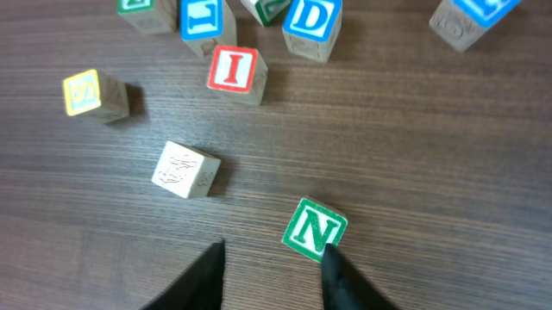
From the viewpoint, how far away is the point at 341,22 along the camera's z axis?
20.1 centimetres

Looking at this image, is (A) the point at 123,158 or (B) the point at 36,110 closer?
(A) the point at 123,158

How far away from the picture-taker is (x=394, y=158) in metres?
0.185

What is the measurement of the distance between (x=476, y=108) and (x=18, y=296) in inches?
14.92

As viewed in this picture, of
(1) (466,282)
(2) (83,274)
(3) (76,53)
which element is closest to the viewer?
(1) (466,282)

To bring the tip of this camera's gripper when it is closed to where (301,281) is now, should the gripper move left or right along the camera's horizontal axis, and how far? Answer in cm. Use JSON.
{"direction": "right", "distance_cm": 1.9}

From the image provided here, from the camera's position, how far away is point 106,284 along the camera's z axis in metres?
0.218

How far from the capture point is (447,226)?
0.175 meters

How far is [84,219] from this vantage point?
0.747 ft

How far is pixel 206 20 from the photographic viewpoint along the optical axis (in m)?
0.188

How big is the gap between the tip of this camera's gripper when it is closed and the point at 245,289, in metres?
0.120

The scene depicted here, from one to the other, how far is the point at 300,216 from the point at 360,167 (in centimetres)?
5.8

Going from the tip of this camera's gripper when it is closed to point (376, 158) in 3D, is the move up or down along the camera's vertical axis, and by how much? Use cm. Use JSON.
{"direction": "up", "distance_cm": 3.2}

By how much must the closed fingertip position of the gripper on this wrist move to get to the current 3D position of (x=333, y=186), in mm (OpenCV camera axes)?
(41, -13, 97)

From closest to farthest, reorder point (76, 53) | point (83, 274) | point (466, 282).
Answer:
point (466, 282), point (83, 274), point (76, 53)

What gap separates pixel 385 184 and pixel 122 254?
20.3 cm

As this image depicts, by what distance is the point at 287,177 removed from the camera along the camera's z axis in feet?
0.650

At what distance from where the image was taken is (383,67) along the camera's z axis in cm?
19.2

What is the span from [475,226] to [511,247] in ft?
0.073

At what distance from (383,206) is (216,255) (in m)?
0.136

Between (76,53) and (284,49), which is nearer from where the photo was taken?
(284,49)

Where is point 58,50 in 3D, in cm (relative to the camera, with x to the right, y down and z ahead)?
(-19.4, -9.4, 25.0)

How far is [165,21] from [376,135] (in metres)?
0.181

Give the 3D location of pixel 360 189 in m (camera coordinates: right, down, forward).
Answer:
(0.059, 0.024, 0.188)

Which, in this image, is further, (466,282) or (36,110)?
(36,110)

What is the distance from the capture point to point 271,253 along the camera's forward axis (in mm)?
195

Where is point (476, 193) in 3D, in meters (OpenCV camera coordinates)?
(0.128, 0.025, 0.174)
